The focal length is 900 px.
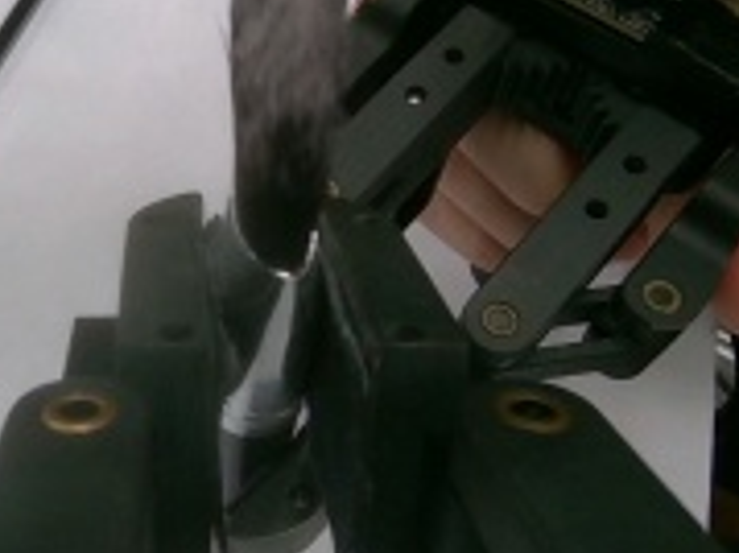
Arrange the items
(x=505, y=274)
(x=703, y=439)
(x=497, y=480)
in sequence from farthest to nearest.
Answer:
(x=703, y=439), (x=505, y=274), (x=497, y=480)

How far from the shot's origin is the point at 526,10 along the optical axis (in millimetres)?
159

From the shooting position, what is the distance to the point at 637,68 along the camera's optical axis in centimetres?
15.2

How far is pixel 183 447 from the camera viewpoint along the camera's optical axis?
73mm

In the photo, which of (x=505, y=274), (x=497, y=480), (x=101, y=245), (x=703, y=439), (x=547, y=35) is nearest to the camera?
(x=497, y=480)

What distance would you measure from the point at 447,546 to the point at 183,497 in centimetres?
2.1

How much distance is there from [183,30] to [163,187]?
0.077 metres

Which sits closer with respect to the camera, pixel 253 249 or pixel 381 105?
pixel 253 249

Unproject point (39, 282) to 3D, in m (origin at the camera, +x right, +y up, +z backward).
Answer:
(-0.089, -0.002, -0.232)

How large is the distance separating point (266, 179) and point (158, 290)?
0.050ft

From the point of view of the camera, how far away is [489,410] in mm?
74

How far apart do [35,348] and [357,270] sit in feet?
0.527

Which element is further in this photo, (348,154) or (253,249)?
(348,154)

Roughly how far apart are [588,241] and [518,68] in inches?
1.60

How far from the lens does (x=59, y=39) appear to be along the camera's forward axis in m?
0.287

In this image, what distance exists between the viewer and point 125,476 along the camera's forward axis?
6.1cm

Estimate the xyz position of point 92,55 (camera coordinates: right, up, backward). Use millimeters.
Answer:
(-93, 75, -289)

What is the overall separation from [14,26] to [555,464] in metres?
0.264

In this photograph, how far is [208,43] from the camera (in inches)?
12.44

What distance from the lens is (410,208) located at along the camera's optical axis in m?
0.184

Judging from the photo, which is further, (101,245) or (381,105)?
(101,245)

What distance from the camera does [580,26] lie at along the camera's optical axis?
6.02 inches

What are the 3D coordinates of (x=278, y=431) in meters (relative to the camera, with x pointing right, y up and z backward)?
(-0.010, -0.016, -0.096)
